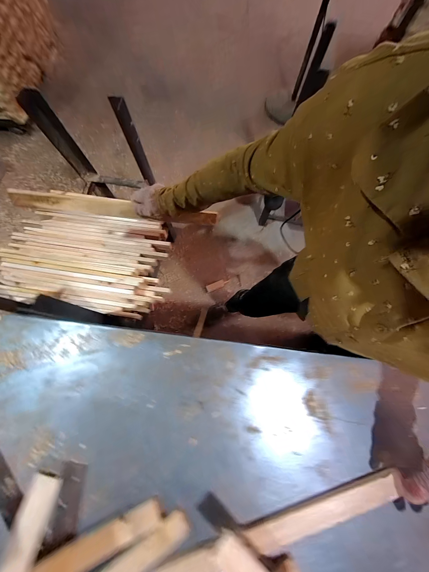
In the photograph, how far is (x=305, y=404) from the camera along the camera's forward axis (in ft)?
1.500

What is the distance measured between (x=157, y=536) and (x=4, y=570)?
0.773 ft

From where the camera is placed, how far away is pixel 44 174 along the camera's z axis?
1508 millimetres

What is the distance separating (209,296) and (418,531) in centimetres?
103.5

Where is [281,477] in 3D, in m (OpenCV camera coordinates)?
(0.138, 0.392, 0.420)

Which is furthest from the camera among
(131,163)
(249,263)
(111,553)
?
(131,163)

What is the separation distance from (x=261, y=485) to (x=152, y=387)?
0.977 feet

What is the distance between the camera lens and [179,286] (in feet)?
4.147

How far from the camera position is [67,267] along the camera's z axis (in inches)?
27.75

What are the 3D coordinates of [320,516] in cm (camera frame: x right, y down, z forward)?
(20.4, 44.3, 39.3)

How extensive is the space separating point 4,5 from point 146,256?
2.150 m

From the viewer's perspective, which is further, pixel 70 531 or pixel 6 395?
pixel 6 395

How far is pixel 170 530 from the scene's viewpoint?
1.241ft

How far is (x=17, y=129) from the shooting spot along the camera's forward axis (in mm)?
1585

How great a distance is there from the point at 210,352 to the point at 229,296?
0.780 metres

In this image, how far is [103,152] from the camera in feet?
5.018

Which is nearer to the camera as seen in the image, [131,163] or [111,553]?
[111,553]

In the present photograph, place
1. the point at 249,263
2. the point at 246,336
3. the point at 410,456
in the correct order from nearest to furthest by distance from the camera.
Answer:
1. the point at 410,456
2. the point at 246,336
3. the point at 249,263

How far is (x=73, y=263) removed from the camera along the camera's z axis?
2.334ft

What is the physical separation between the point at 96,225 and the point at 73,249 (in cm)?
12.3

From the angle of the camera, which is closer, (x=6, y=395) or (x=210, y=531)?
(x=210, y=531)

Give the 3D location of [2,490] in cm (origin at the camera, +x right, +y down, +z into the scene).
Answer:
(-40.6, 39.3, 39.2)

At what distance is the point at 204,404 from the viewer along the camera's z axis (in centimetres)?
44.8
